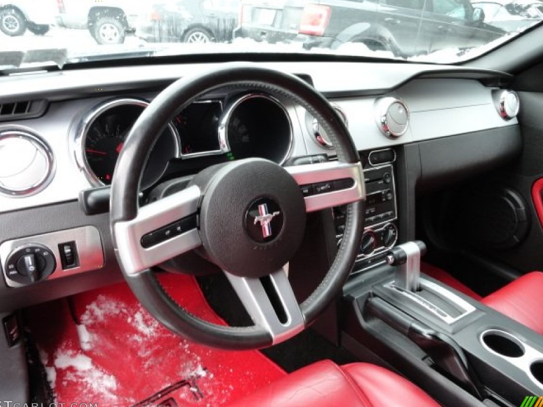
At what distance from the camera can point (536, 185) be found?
199 centimetres

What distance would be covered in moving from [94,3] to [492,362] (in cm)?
140

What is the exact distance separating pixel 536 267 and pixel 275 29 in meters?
1.53

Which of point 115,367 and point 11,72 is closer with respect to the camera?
point 11,72

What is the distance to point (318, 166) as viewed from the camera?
3.32ft

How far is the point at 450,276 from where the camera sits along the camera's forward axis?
2318mm

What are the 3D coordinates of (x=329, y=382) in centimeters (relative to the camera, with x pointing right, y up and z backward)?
(13, -39, -101)

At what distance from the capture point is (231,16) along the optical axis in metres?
1.56

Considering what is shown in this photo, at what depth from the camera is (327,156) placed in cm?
137

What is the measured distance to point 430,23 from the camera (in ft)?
6.88

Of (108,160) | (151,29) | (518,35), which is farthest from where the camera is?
(518,35)

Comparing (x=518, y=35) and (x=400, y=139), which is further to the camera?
(x=518, y=35)

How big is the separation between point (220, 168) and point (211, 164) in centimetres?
37

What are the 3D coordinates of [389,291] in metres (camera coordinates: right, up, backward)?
(0.37, -0.27, -1.43)

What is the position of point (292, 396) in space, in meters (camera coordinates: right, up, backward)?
(0.05, -0.41, -0.98)

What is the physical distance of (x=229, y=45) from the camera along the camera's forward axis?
159 cm

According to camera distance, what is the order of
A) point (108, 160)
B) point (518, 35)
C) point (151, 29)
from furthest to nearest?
point (518, 35), point (151, 29), point (108, 160)

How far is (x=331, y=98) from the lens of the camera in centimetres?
143

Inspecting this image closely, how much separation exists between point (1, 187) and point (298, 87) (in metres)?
0.66

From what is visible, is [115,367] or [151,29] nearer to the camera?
[151,29]

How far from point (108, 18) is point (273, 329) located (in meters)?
1.01

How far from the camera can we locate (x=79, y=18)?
127cm

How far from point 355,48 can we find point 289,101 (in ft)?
2.37
